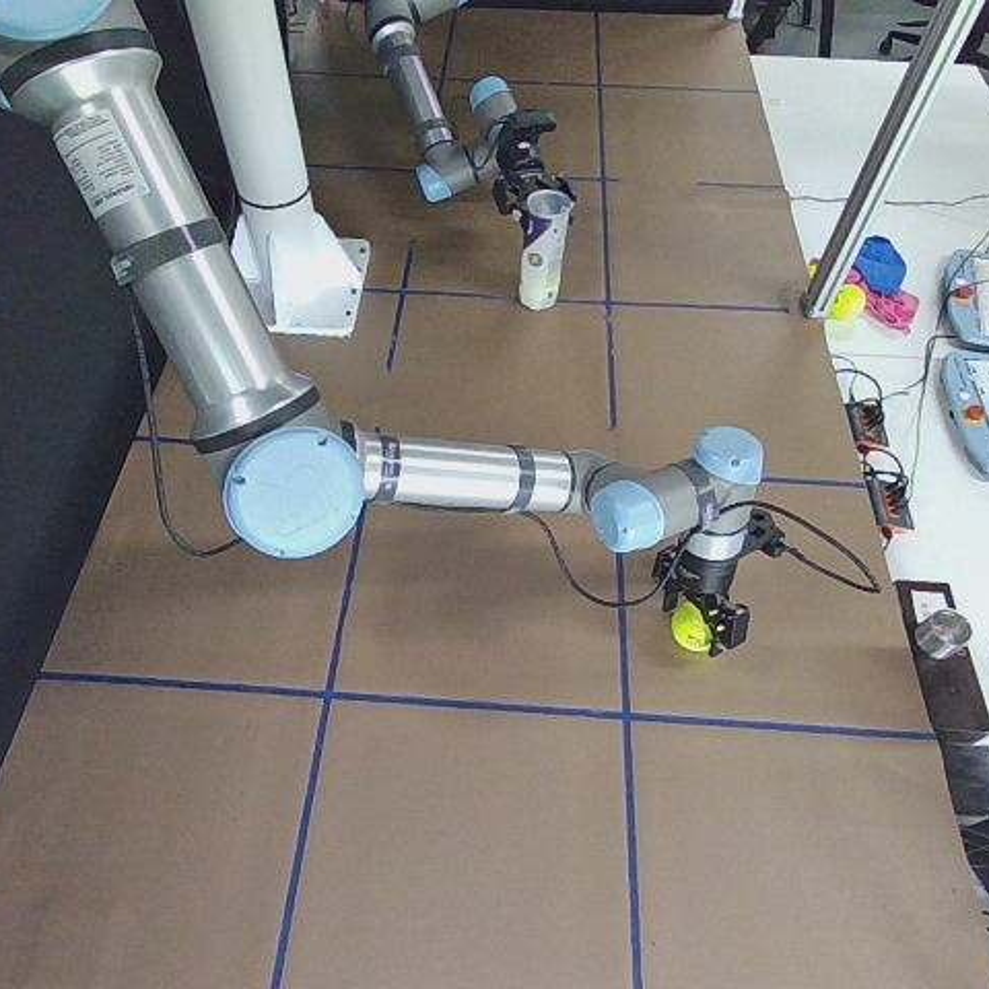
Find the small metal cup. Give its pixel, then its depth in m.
(940, 633), 1.083 m
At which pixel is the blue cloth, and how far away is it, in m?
(878, 260), 1.679 m
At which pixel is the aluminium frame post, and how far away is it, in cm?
(938, 46), 102.9 cm
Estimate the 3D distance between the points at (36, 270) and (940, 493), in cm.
150.0
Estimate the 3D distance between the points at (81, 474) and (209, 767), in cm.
59.3
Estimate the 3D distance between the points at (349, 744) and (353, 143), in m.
1.387
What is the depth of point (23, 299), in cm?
106.4
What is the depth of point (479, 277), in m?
1.507
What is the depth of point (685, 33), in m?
2.087
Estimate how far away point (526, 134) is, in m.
1.301
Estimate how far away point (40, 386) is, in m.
1.132
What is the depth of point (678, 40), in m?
2.066
